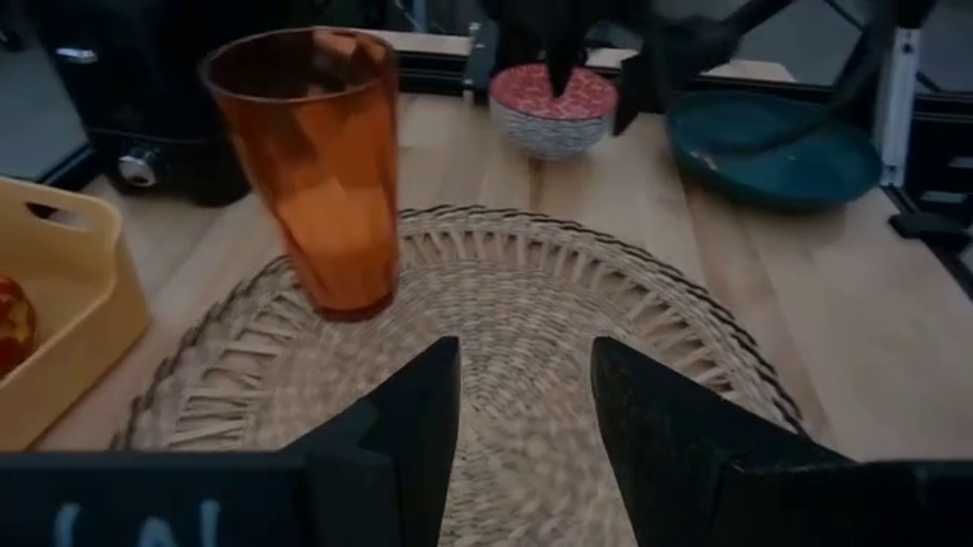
**Check whether the end effector's approach axis comes within 4 cm of the placemat seen at <502, 333>.**
no

**Determine if the end effector, advanced 10 cm along its pointing direction, would still be short of the placemat seen at <502, 333>.**
yes

